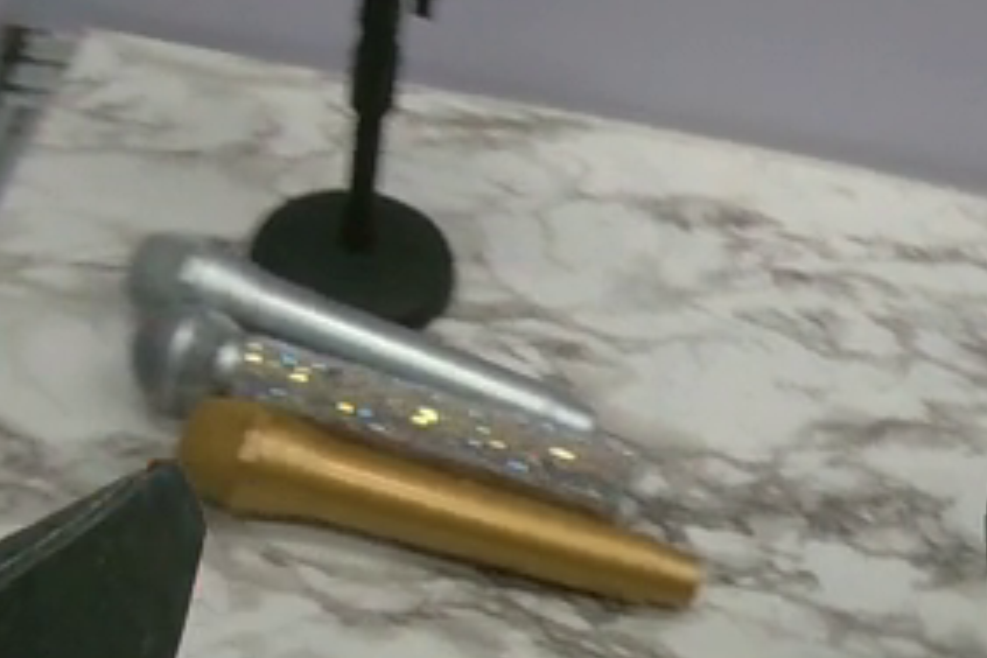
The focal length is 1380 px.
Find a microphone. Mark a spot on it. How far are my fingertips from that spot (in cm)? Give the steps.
Where the fingertips would meet: at (601, 508), depth ≈ 14.9 cm
Microphone: at (197, 355), depth ≈ 60.6 cm
Ahead = object depth - fingertip depth = 60.6 - 14.9 = 45.7 cm
Right of the fingertips ≈ -19.8 cm
Down from the fingertips ≈ -1.0 cm
Straight-line distance = √(ahead² + right² + down²) = √(45.7² + (-19.8)² + (-1.0)²) = 49.8 cm
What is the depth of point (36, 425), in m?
0.611
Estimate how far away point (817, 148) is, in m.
0.934
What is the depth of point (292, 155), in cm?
79.5
